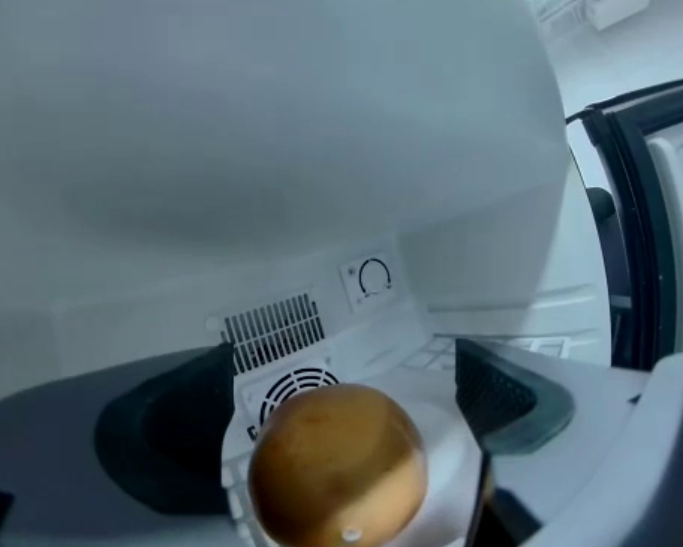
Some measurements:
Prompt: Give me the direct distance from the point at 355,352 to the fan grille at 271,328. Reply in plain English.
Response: Approximately 0.090 metres.

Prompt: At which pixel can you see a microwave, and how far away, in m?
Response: No microwave in view, so I can't say.

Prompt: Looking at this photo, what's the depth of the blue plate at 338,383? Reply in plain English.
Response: I don't see the blue plate anywhere in the frame.

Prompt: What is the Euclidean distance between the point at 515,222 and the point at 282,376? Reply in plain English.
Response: About 0.240 metres, straight-line.

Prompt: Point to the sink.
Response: This photo doesn't show any sink.

